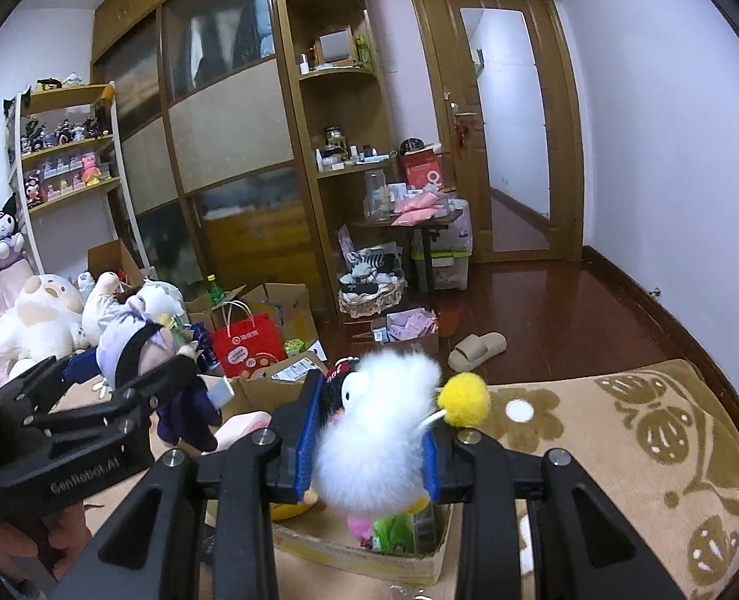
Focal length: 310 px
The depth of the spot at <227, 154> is 1.15 m.
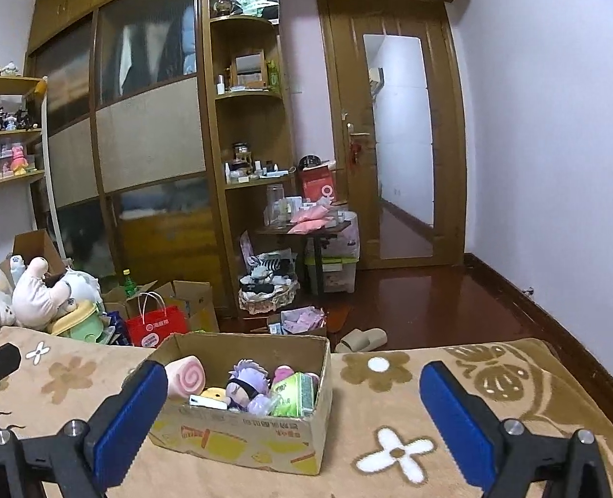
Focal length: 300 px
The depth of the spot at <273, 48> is 1.35 m.
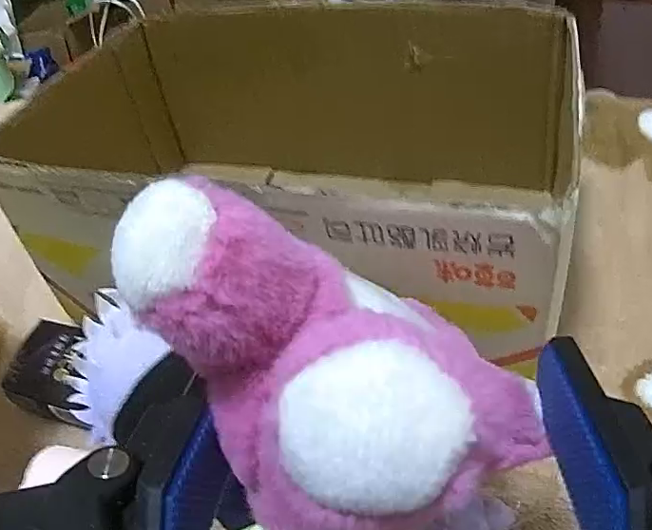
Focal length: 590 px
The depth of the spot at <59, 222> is 0.23 m.
